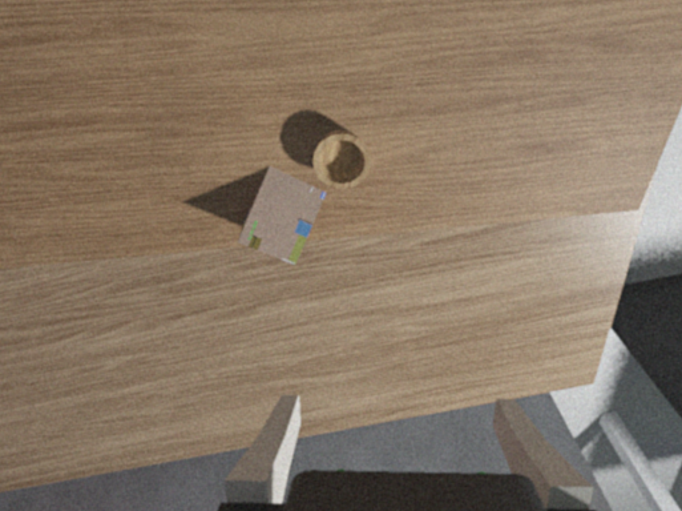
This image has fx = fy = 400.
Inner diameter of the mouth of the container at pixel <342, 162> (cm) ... 3.0
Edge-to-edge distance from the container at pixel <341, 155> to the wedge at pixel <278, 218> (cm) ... 1.5
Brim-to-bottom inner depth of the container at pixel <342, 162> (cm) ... 1.2
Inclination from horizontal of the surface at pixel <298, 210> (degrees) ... 30
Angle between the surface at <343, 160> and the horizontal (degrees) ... 0
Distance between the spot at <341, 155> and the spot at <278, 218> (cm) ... 6.2
